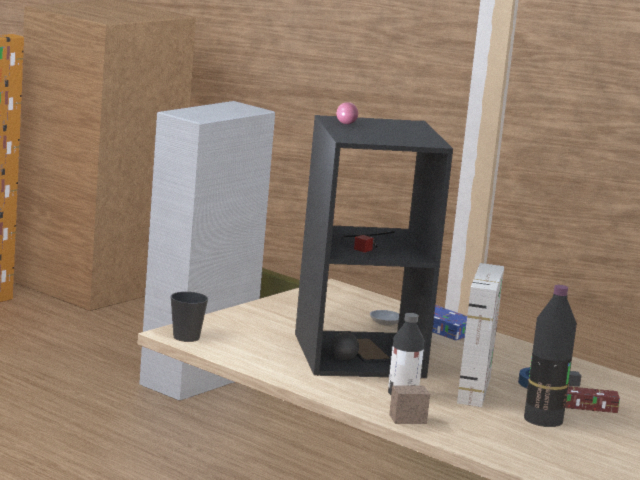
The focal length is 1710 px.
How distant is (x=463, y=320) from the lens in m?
4.315

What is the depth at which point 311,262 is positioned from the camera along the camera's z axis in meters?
4.036

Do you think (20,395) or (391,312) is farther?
(20,395)

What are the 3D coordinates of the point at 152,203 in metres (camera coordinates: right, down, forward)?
(-0.541, -0.118, 5.526)

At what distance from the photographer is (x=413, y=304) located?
4110 millimetres

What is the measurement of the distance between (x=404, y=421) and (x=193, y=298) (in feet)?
2.285

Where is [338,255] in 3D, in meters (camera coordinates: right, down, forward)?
(0.042, 0.035, 3.910)

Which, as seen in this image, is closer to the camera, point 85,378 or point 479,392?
point 479,392

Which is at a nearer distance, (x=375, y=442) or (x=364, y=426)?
(x=364, y=426)

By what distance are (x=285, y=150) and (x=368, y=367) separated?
313.6 centimetres

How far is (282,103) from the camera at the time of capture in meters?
7.006

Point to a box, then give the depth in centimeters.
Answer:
(480,334), 380.8 centimeters

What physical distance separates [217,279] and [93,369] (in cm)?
57.2

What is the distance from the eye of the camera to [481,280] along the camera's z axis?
12.588ft

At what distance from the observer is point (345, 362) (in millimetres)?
4021

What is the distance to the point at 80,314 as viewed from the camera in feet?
20.799

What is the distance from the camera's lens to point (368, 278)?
710.8cm

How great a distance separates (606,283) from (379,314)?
9.205 ft

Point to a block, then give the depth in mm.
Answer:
(363, 243), 3949 mm
